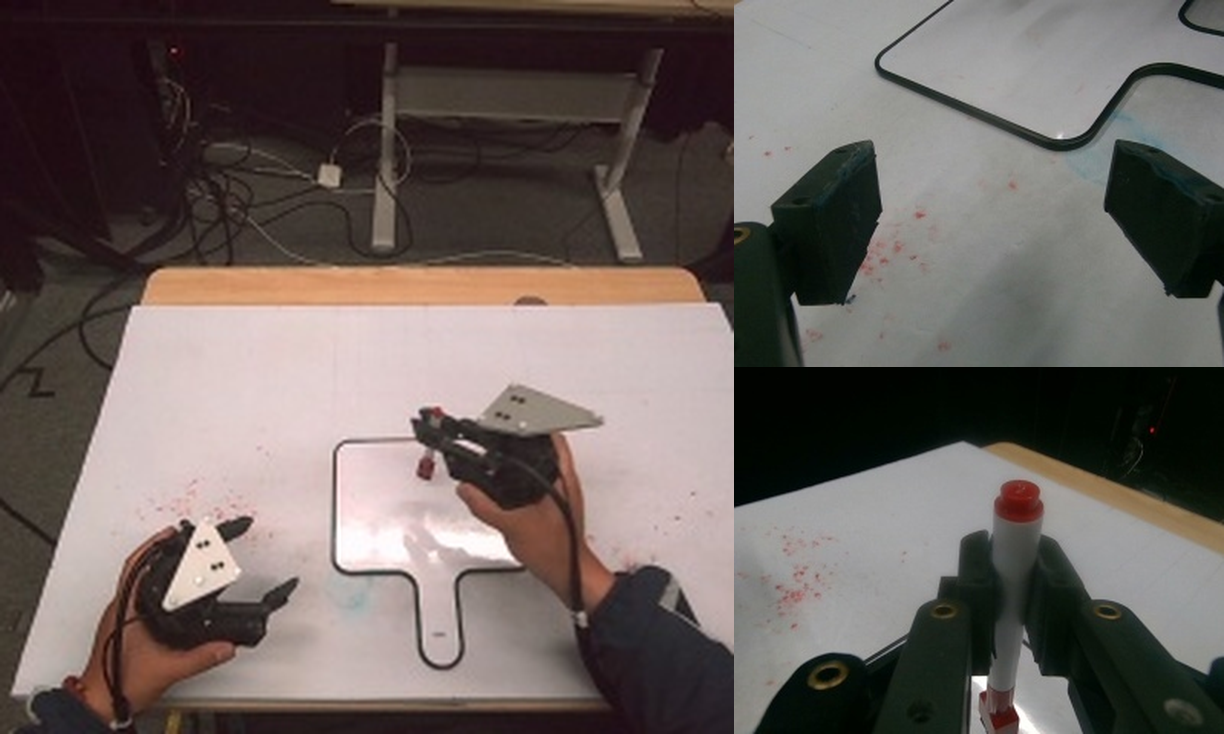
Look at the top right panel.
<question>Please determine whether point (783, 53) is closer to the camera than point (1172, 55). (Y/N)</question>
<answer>N</answer>
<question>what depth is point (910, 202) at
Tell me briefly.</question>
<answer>Around 16.0 cm.</answer>
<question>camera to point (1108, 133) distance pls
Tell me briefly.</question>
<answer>16.8 cm from the camera.</answer>
